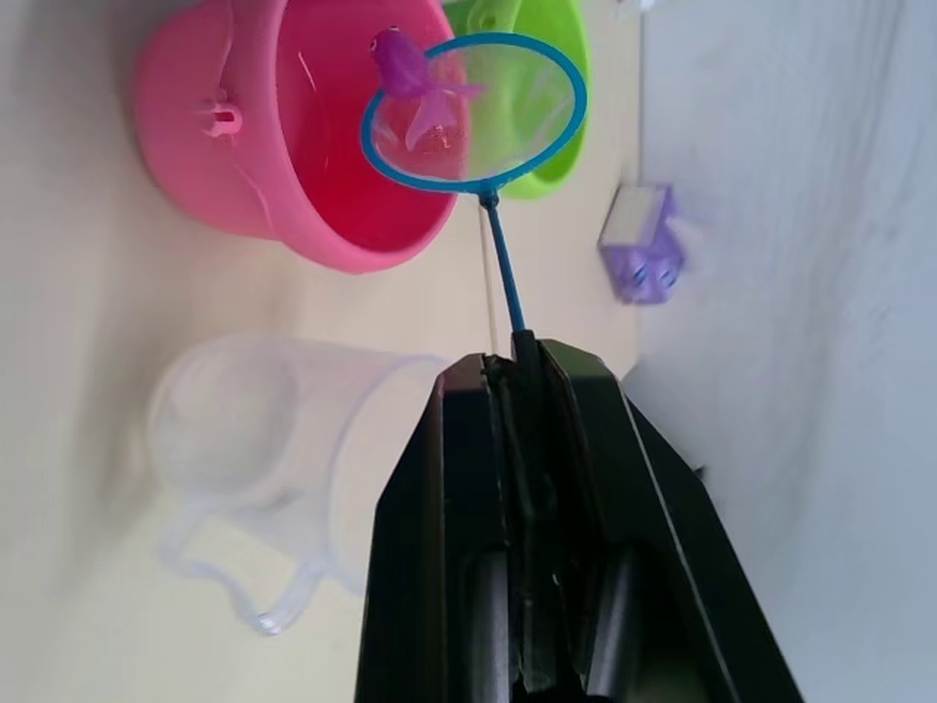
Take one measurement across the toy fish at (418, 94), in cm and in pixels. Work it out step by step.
True span ≈ 3.7 cm
Opposite edges: (371, 53), (453, 124)
Span in pixels = sqrt((453 - 371)^2 + (124 - 53)^2) = 108 px
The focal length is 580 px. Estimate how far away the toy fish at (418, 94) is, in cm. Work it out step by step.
Depth = focal length * true span / span in pixels = 580 * 3.7 / 108 = 19.9 cm
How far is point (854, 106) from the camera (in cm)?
59.7
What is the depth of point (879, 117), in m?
0.589
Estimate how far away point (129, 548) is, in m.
0.243
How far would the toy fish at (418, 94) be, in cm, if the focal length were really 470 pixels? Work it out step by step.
Depth = focal length * true span / span in pixels = 470 * 3.7 / 108 = 16.1 cm
